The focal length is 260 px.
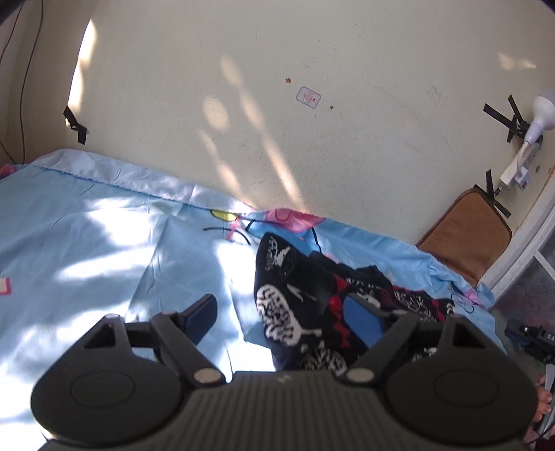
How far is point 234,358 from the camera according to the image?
0.673ft

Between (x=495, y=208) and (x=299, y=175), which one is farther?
(x=495, y=208)

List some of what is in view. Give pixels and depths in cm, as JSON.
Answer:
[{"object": "small sticker", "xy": [308, 97], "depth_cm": 33.5}, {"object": "patterned garment", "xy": [301, 305], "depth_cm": 25.1}, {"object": "blue bedsheet", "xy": [86, 236], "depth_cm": 21.7}]

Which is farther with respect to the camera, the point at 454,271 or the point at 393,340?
the point at 454,271

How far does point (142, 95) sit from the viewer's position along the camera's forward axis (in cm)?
30.0

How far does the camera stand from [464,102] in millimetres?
339

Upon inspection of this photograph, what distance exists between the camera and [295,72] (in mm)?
311

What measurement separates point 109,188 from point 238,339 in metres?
0.28

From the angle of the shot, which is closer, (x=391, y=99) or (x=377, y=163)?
(x=391, y=99)

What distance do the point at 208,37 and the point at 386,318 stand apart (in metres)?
0.38

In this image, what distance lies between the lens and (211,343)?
20.7cm

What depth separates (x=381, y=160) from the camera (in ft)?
1.32

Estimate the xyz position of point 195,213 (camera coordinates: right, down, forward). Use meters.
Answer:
(-0.125, -0.035, 0.351)

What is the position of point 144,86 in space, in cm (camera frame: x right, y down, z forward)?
(-20.6, -22.5, 29.1)

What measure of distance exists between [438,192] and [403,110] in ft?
0.62

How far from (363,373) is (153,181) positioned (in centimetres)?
38.0

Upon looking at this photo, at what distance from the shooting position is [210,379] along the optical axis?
0.202ft

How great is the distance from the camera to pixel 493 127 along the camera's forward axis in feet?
1.20
